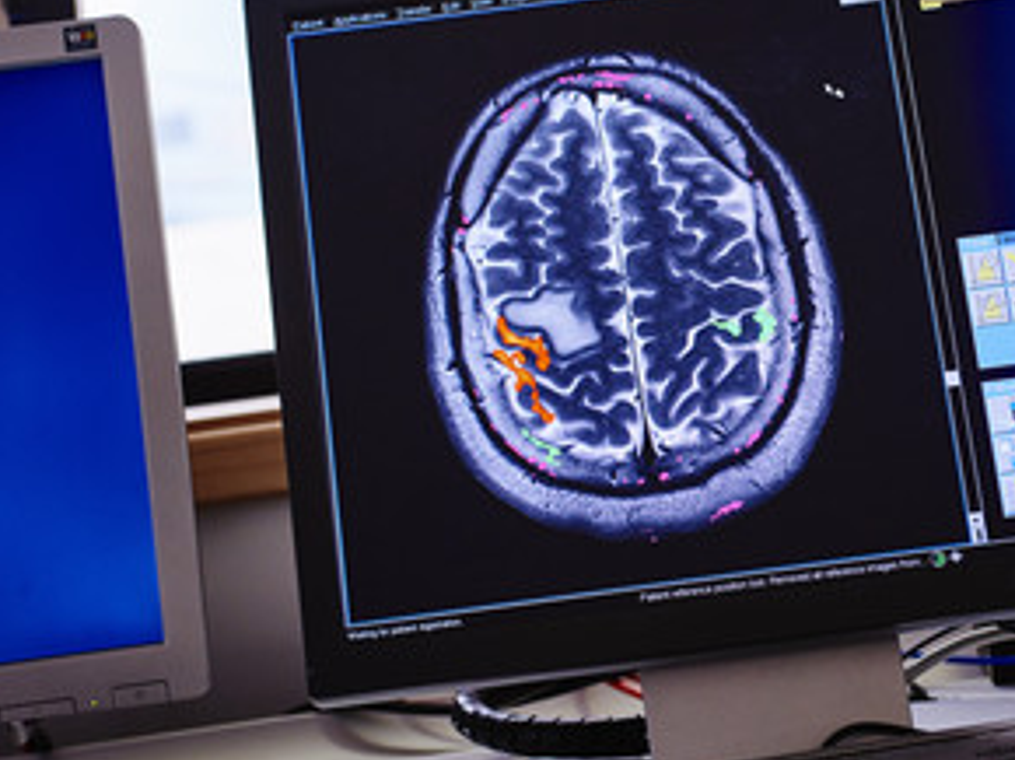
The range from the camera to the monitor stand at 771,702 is 117.4 cm.
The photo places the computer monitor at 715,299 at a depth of 120.2 cm.
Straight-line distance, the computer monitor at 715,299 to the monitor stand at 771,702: 19.0 cm.
